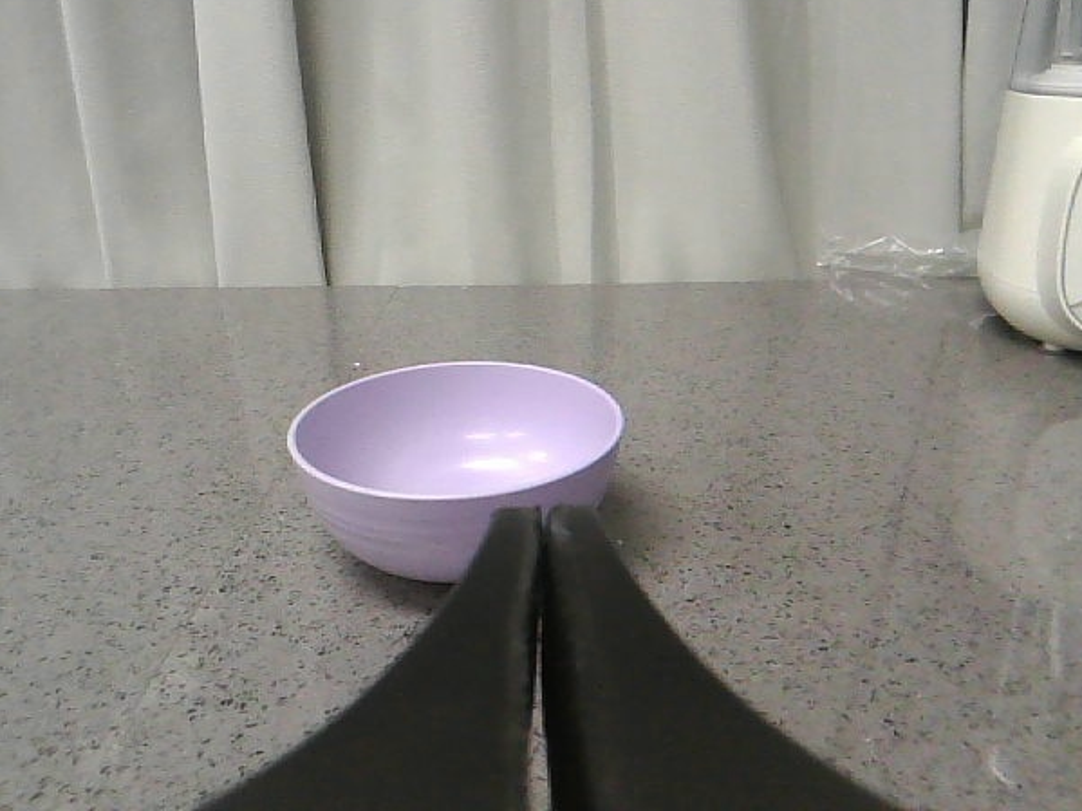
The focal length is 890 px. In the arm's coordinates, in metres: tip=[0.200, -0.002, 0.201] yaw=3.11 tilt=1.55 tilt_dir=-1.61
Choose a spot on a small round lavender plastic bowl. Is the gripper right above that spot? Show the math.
Small round lavender plastic bowl: pixel (409, 457)
Spot straight below the gripper: below the image
Error right in the image ≈ -0.057 m
Error up in the image ≈ 0.259 m
Image right, in the arm's axes = (cos(yaw), sin(yaw)) = (cos(3.11), sin(3.11)) = (-1.000, 0.032)
Image up, in the arm's axes = (-sin(yaw), cos(yaw)) = (-0.032, -1.000)
Move = error right × image right + error up × image up = -0.057 × (-1.000, 0.032) + 0.259 × (-0.032, -1.000) = (0.049, -0.261) m
New position = tip + move = (0.200, -0.002) + (0.049, -0.261) = (0.249, -0.263) m
Distance to move = √(0.049² + (-0.261)²) = 0.266 m
Lined up (within 0.02 m)? 0.266 ≥ 0.02, so no
